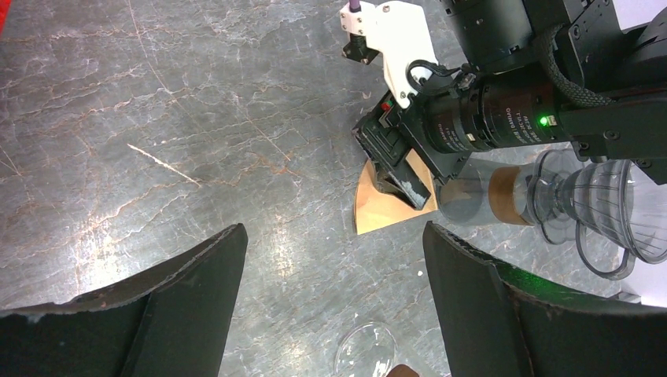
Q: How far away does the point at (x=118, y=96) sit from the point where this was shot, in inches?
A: about 11.1 inches
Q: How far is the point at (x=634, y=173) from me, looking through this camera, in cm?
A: about 24.8 centimeters
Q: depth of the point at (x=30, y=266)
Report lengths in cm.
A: about 25.8 centimeters
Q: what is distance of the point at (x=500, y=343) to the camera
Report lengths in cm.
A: about 8.0 centimeters
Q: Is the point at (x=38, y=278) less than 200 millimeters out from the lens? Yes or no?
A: no
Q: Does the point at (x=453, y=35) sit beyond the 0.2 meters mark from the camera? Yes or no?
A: yes
